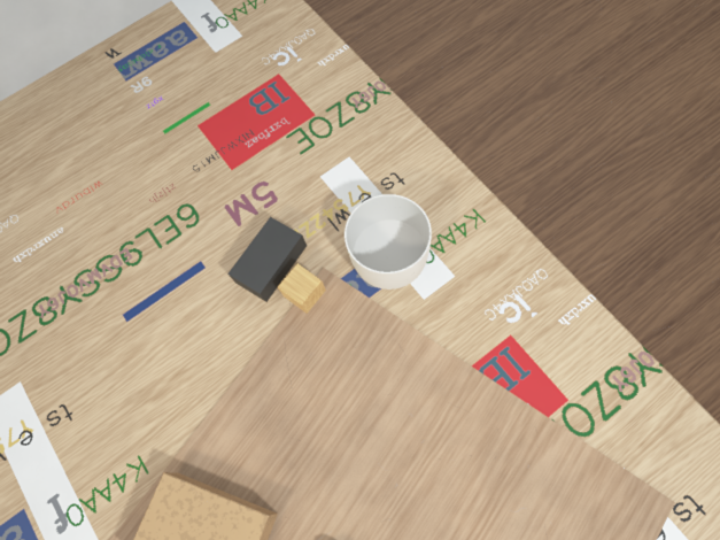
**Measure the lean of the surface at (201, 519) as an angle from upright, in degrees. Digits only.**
90

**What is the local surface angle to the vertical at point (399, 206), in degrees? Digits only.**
1

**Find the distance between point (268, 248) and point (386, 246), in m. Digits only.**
0.105

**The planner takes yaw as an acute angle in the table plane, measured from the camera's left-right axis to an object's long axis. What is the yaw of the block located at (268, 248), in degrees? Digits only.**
57

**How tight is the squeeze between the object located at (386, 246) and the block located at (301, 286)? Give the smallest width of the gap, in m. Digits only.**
0.030

